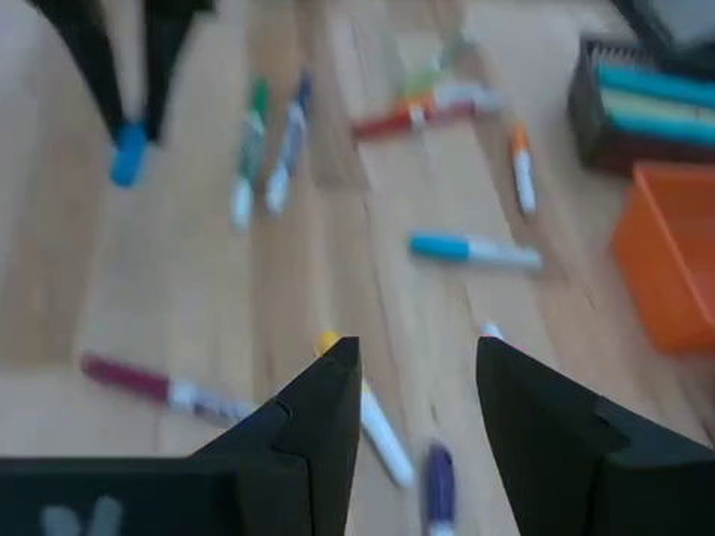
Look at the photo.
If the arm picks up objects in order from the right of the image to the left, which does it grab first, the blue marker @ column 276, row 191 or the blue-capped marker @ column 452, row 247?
The blue-capped marker

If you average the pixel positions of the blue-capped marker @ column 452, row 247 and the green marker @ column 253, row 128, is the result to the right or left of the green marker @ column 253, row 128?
Right

